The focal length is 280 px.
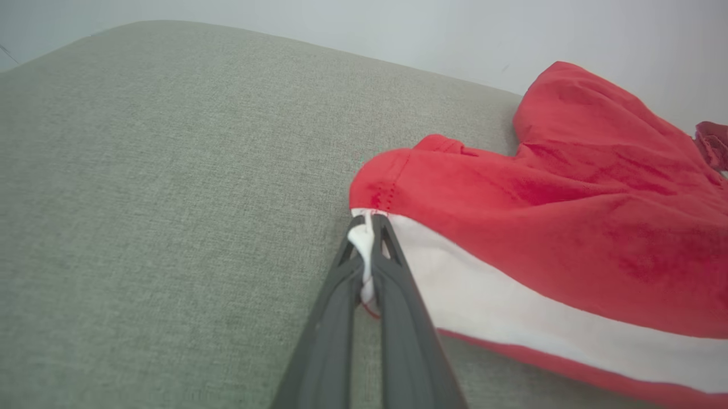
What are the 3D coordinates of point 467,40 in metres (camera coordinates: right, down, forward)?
(0.196, -0.335, 0.517)

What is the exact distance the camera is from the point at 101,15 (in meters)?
0.49

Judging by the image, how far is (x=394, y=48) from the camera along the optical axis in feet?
1.74

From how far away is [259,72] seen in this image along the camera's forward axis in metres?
0.26

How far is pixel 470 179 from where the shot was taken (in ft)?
0.58

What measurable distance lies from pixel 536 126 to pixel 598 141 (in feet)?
0.16

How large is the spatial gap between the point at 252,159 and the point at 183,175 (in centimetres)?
4.1

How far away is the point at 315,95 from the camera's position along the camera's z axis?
9.74 inches

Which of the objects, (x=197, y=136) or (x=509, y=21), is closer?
(x=197, y=136)

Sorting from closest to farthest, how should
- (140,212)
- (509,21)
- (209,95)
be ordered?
(140,212), (209,95), (509,21)

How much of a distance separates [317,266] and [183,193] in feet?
0.29

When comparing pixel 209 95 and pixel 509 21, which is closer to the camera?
pixel 209 95

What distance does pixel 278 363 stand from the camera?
116mm

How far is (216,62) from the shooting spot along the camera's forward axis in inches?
10.36

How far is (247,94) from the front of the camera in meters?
0.23

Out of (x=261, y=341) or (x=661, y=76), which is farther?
(x=661, y=76)

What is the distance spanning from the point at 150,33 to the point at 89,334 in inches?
13.14

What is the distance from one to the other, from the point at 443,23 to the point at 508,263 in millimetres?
518

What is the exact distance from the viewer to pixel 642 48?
50.5cm

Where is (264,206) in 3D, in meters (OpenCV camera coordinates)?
(-0.058, -0.006, 0.160)

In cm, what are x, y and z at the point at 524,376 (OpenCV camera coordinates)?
(7.8, 7.9, 13.1)

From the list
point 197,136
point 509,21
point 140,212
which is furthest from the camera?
point 509,21

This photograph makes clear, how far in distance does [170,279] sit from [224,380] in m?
0.05
